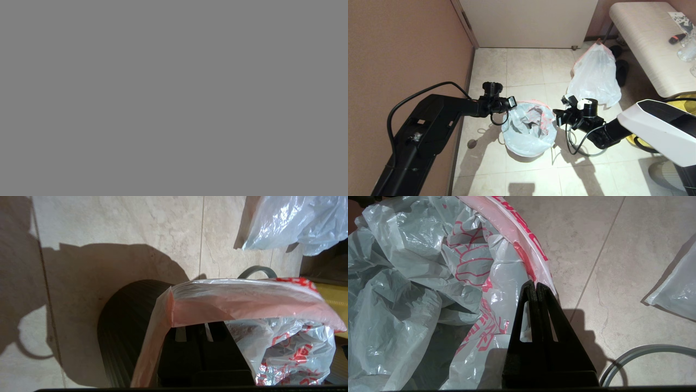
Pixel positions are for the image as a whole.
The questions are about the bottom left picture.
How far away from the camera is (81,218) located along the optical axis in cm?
27.5

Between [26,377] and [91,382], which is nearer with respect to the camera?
[26,377]

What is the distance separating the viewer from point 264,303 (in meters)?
0.116

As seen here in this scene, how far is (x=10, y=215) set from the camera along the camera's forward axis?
0.235 m

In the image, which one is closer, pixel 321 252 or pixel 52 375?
pixel 52 375

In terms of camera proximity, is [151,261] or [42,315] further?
[151,261]

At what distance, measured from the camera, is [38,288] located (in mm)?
270

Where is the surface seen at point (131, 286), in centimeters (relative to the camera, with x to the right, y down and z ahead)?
(-7.8, -1.7, 32.1)

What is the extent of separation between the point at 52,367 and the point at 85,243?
0.227 metres

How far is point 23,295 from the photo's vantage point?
0.264 meters

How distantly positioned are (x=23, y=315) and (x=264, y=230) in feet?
1.702

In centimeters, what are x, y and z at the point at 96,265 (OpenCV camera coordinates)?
(-13.2, -5.4, 30.3)

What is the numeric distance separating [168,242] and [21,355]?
32.6 cm

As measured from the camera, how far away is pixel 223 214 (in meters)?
0.419

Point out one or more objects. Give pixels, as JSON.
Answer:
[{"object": "black bin", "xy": [122, 327]}]

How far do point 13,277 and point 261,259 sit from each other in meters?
0.579

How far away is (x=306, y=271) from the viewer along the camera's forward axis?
2.298ft

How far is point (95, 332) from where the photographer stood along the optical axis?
0.336m
